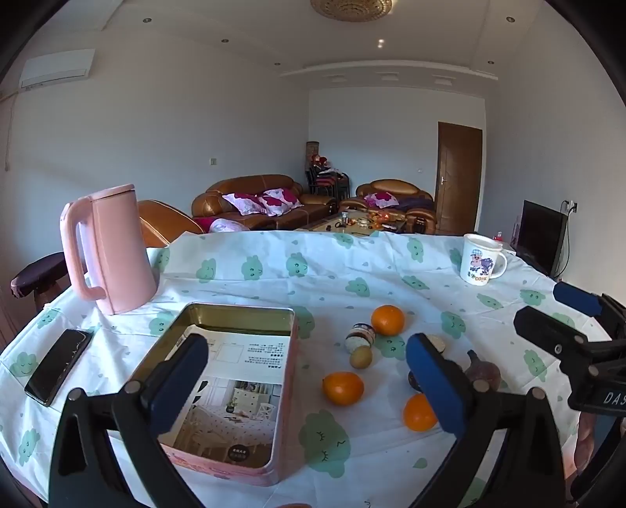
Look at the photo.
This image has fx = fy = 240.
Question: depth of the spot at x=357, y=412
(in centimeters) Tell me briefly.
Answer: The spot at x=357, y=412 sits 19.9 cm from the camera.

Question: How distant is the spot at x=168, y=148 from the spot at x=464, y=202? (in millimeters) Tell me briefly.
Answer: The spot at x=464, y=202 and the spot at x=168, y=148 are 4692 mm apart.

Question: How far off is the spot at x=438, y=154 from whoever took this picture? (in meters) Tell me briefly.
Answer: The spot at x=438, y=154 appears at a camera distance of 3.520 m.

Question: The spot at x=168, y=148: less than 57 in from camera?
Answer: No.

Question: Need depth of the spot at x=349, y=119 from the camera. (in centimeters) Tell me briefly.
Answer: The depth of the spot at x=349, y=119 is 398.4 cm.

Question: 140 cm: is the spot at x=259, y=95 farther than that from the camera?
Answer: Yes.

